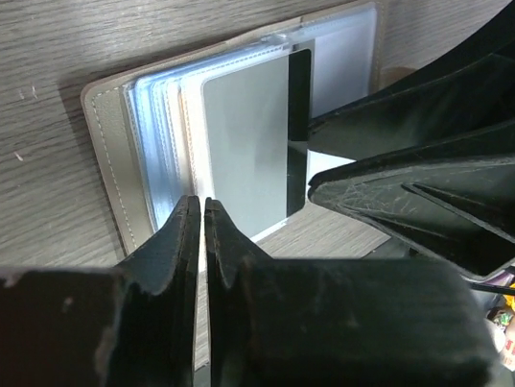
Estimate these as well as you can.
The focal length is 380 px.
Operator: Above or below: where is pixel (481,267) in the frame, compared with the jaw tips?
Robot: Pixel (481,267) appears below the jaw tips in the frame.
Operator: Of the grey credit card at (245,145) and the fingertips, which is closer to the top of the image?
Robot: The grey credit card at (245,145) is nearer the top of the image than the fingertips.
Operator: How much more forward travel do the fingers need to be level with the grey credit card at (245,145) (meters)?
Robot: Measured along the approach axis, the fingertips are short of the grey credit card at (245,145) by 0.026 m.
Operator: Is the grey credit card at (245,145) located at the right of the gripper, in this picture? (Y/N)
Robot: Y
